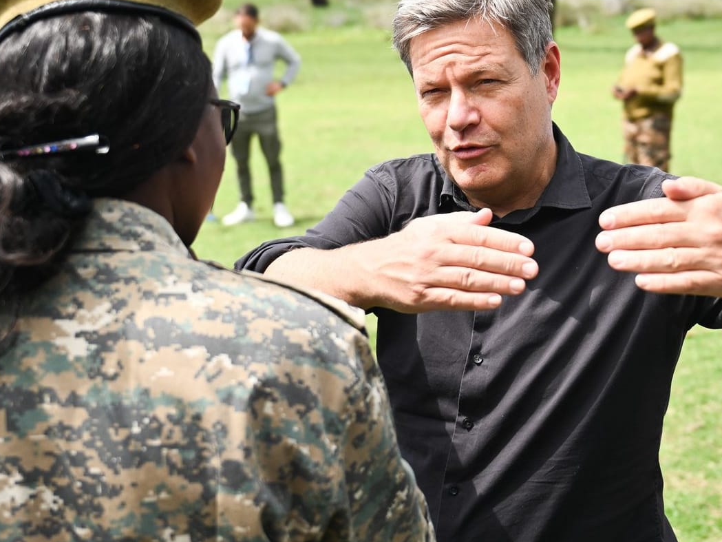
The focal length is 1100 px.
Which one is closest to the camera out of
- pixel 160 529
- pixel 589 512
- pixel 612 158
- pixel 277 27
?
pixel 160 529

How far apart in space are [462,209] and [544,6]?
1.51 ft

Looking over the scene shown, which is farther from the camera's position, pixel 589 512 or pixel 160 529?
pixel 589 512

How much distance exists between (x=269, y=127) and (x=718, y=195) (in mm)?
10208

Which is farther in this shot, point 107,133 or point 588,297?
point 588,297

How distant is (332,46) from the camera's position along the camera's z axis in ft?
109

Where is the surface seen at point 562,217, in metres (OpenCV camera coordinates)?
(0.42, -0.11, 2.30)

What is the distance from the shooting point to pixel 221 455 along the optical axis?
1360 millimetres

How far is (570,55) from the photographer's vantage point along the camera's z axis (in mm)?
29290

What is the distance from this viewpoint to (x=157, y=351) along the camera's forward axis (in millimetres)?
1369

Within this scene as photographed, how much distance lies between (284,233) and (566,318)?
936cm

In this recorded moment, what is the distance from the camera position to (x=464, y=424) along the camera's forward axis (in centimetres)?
223

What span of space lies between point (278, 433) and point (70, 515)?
0.90 ft

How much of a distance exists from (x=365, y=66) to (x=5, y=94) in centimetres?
2791

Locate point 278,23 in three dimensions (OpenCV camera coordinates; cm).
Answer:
(-275, -823, 3674)

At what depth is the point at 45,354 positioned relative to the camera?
1.36 m

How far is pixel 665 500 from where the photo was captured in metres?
5.31

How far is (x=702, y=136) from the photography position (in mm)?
17456

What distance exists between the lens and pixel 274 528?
1408mm

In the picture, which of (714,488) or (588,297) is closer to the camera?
(588,297)

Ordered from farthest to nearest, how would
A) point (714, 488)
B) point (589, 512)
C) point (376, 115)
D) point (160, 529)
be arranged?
point (376, 115)
point (714, 488)
point (589, 512)
point (160, 529)

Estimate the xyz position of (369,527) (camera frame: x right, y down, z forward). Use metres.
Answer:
(0.01, 0.35, 1.51)

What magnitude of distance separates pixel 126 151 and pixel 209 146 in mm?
162
